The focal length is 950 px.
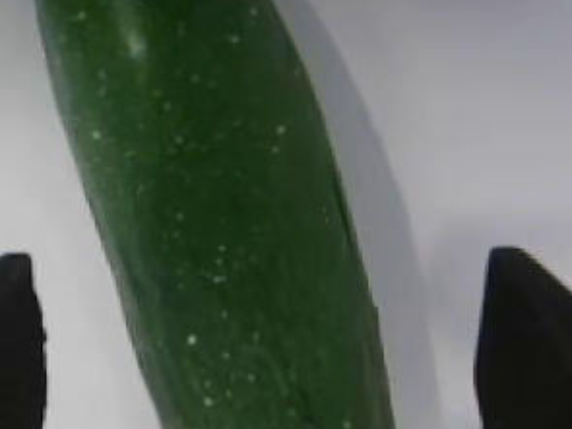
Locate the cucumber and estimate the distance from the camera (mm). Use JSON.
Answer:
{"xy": [225, 249], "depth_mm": 145}

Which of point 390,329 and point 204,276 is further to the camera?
point 390,329

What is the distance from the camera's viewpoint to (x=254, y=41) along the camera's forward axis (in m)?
0.15

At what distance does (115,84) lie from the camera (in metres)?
0.14

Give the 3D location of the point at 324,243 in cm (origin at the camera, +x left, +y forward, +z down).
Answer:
(-0.6, 15.4, 0.5)

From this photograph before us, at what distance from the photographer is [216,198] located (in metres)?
0.14

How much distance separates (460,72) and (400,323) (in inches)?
2.09

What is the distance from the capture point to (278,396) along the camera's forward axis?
15.5 centimetres

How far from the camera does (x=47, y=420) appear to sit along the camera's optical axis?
189mm

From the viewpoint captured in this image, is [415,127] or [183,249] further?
[415,127]

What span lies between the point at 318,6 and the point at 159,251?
0.06 m

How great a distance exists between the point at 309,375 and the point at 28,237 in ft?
0.20

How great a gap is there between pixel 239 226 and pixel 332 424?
37 millimetres

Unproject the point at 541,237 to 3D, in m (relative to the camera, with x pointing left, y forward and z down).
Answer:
(-0.054, 0.204, 0.005)

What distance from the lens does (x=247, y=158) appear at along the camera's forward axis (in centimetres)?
14.3

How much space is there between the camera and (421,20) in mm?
186

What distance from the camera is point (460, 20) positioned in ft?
0.62
